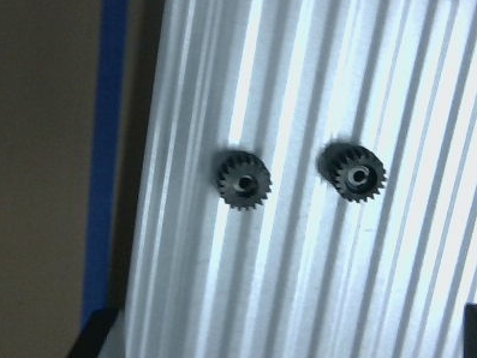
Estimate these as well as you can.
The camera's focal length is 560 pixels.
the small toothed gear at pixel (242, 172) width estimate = 2 cm
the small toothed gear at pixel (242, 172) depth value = 22 cm
